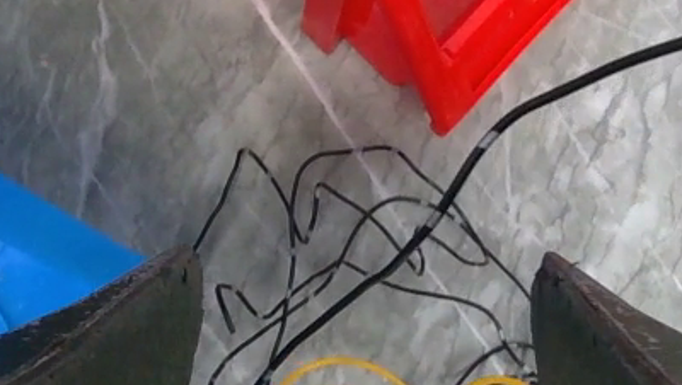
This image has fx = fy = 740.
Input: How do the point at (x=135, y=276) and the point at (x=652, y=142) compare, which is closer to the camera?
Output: The point at (x=135, y=276).
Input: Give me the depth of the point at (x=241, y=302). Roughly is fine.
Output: Around 10 inches.
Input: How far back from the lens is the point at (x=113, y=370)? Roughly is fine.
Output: Around 4 inches.
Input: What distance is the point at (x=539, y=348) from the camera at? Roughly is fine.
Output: Around 5 inches.
